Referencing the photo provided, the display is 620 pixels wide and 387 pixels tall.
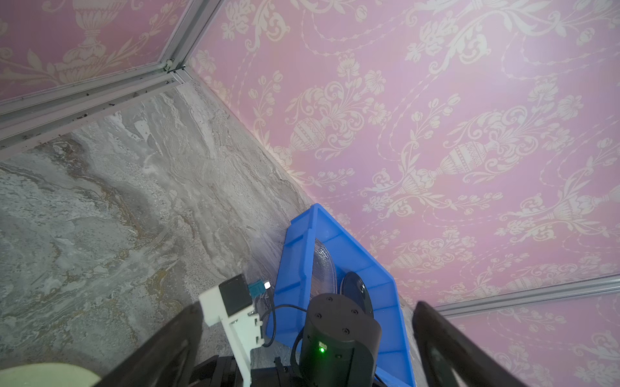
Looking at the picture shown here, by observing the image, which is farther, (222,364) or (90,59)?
(90,59)

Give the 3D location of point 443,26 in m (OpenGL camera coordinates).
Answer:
(0.256, 0.287, -0.407)

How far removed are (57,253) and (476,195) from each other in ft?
2.638

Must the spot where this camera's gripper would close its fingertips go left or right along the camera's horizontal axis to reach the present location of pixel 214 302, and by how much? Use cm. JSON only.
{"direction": "left", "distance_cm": 9.1}

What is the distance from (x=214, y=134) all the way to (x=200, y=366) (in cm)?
37.6

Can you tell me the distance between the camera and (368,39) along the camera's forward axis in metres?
0.437

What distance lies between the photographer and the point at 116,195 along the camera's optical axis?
281mm

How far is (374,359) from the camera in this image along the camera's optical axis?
6.99 inches

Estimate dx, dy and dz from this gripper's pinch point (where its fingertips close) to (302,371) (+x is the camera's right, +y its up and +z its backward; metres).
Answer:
(-0.004, -0.109, -0.110)

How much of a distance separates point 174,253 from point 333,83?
0.437 m

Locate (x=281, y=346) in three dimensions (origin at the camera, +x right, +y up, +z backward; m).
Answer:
(-0.045, -0.249, -0.368)

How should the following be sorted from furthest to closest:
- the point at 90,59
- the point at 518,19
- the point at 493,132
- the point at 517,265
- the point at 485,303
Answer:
the point at 485,303 → the point at 517,265 → the point at 493,132 → the point at 518,19 → the point at 90,59

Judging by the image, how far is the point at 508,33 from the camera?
0.397 metres

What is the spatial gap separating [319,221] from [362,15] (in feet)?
1.300

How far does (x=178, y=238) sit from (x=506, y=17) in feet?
2.136

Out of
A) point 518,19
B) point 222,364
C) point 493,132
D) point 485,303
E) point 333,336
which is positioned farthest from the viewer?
point 485,303

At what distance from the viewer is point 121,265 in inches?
10.04

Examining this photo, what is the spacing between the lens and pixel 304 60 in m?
0.476

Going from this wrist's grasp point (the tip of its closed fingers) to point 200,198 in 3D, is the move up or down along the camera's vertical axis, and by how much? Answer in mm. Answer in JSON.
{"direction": "up", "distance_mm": 38}

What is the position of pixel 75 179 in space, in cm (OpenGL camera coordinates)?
(-27.4, 1.1, -25.6)

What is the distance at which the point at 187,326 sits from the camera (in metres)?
0.084

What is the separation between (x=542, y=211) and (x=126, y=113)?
0.962 meters

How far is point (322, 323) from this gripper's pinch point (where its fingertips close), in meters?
0.117

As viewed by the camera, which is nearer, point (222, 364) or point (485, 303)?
point (222, 364)

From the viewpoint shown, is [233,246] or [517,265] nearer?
[233,246]

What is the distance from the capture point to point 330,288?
49.1 centimetres

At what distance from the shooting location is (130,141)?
32.3cm
